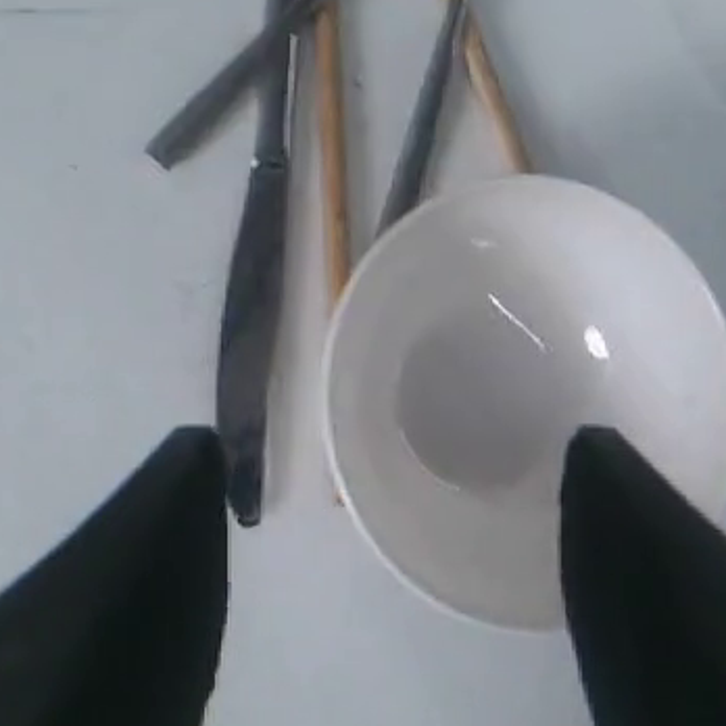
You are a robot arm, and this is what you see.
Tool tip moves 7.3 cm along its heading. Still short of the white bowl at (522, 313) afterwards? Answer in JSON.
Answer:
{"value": true}
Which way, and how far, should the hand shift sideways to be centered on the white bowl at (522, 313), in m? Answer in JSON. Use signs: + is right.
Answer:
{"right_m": 0.038}
